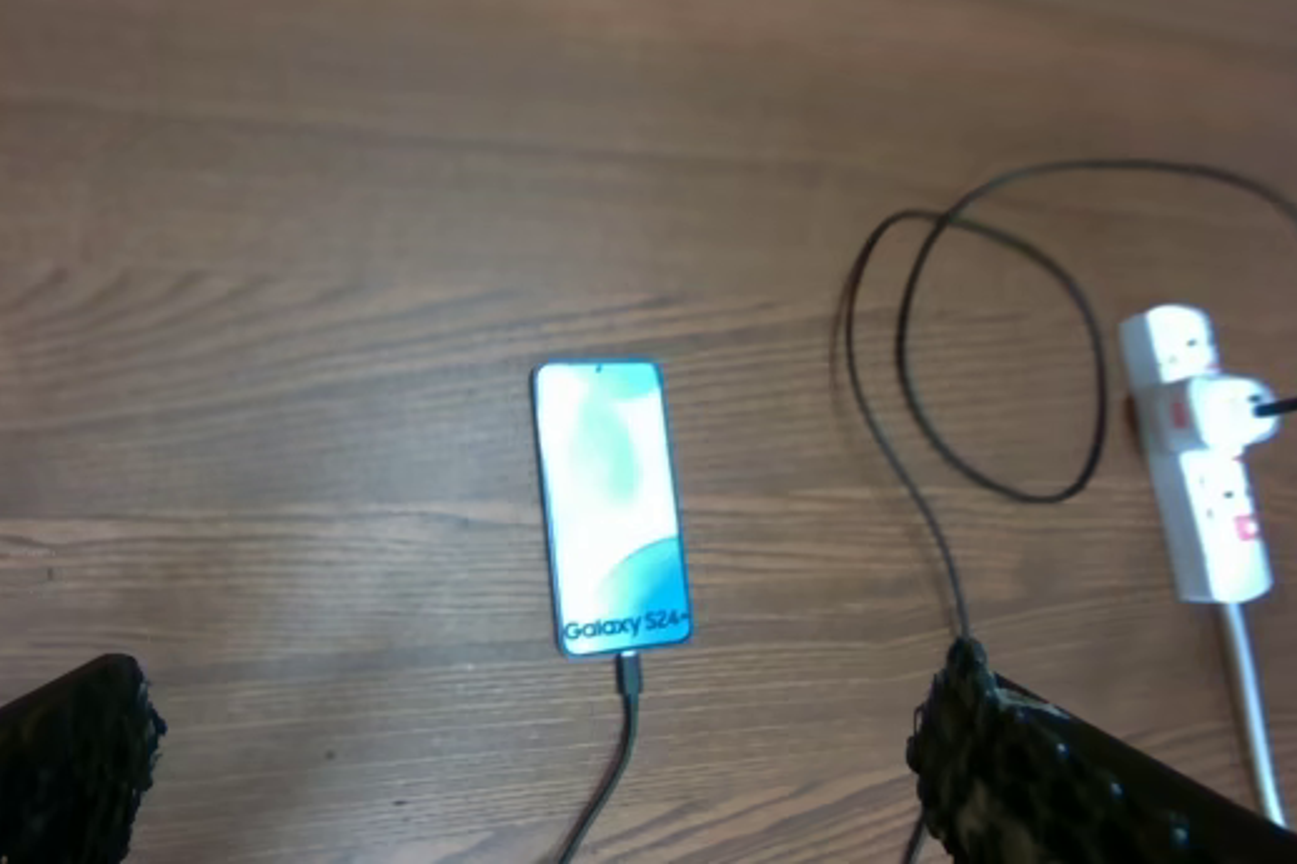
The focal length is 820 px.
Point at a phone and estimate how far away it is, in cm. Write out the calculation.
Location: (612, 512)
Opposite edges: (595, 362), (627, 648)
Size in the image = √((627 - 595)² + (648 - 362)²) = 288 px
Physical size ≈ 15.6 cm
Depth = focal length × physical size / size in the image = 820 × 15.6 / 288 = 44.4 cm
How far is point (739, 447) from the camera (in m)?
0.483
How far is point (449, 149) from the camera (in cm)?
46.7
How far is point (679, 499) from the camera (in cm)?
46.5
